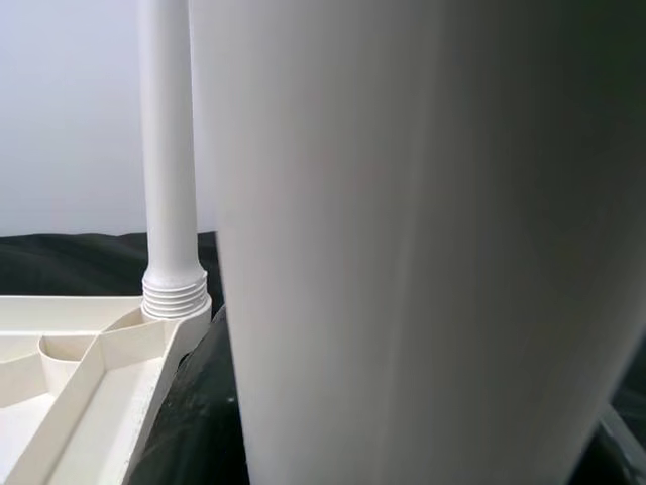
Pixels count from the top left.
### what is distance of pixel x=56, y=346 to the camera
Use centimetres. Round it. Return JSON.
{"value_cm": 30}

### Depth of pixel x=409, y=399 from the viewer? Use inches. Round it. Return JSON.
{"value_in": 2}

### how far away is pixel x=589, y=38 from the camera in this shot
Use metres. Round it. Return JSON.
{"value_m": 0.04}

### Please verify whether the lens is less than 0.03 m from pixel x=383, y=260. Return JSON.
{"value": false}

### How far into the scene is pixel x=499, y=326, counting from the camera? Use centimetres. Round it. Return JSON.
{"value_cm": 5}

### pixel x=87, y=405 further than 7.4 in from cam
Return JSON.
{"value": true}

